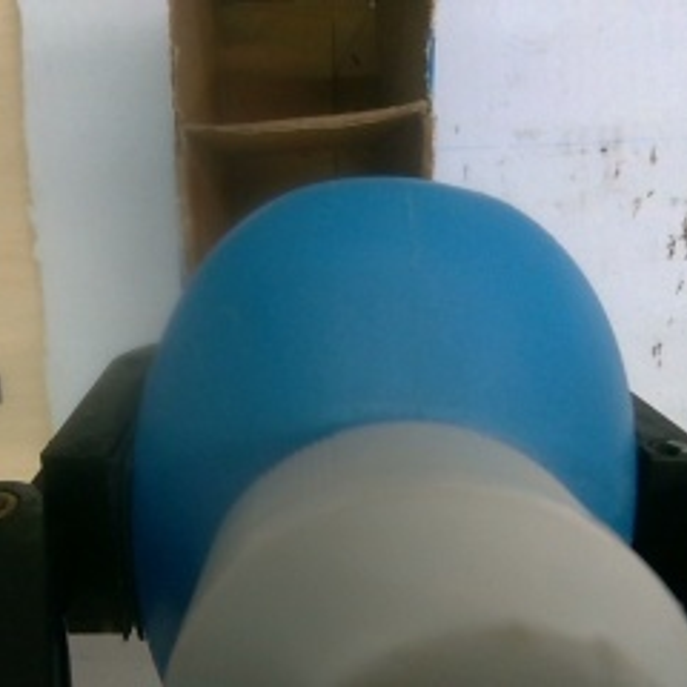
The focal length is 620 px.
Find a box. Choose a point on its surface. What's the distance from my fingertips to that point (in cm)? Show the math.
Where the fingertips would meet: at (336, 385), depth ≈ 11.4 cm
Box: at (301, 104), depth ≈ 39.1 cm
Forward = object depth - fingertip depth = 39.1 - 11.4 = 27.7 cm
Right of the fingertips ≈ 0.2 cm
Down from the fingertips ≈ -15.9 cm
Straight-line distance = √(forward² + right² + down²) = √(27.7² + 0.2² + (-15.9)²) = 31.9 cm
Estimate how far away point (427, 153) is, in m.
0.240
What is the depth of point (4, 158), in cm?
42.0
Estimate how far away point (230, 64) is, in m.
0.387
